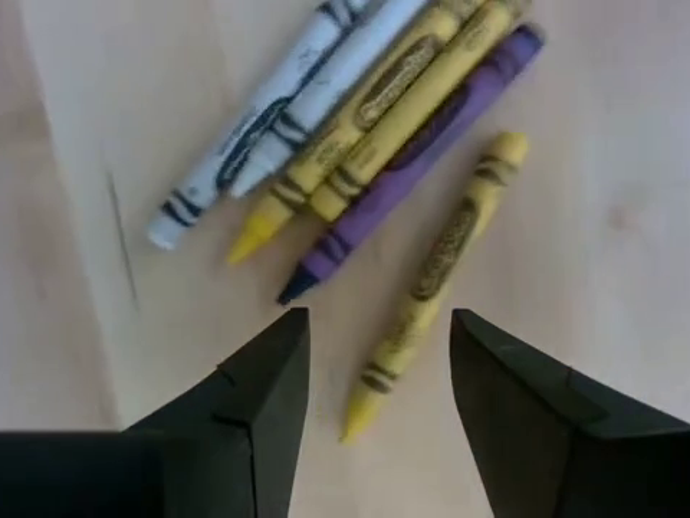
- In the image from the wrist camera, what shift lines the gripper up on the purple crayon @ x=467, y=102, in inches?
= 0.8 right / 2.0 up
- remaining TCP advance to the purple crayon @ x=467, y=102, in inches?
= 1.0
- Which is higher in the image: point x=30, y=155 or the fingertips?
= point x=30, y=155
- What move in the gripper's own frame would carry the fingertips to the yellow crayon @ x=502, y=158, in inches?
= 1.1 right / 1.5 up / 0.9 forward
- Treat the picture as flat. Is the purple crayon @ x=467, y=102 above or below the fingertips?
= above
